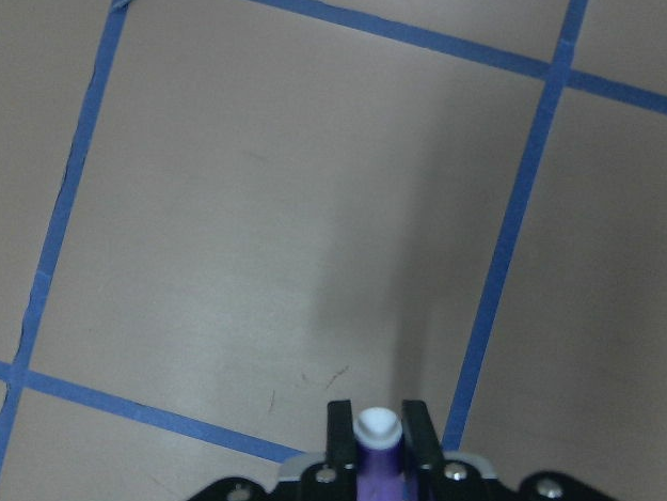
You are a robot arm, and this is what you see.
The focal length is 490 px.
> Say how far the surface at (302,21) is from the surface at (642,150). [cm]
~20 centimeters
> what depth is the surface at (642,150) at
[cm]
~27 centimeters
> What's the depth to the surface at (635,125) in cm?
~27 centimeters
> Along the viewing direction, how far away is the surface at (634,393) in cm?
~27 centimeters
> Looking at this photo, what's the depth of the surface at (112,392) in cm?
~28 centimeters
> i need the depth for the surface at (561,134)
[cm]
~27 centimeters
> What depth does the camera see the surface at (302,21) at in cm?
~27 centimeters
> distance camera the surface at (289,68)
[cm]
~27 centimeters
